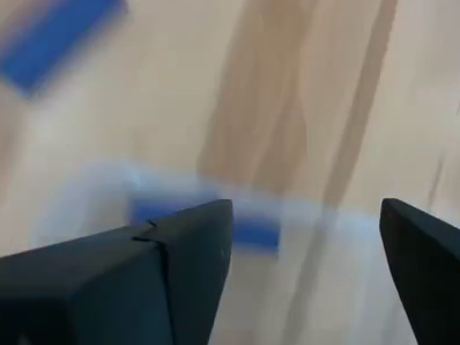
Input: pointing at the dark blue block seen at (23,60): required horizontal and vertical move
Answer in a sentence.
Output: To face the dark blue block seen at (23,60) head-on, the hand should translate 14.1 cm to the left and 3.4 cm up.
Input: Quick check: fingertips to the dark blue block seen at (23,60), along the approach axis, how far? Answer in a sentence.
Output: In the gripper's forward direction, the gap from the tips to the dark blue block seen at (23,60) measures 10.2 cm.
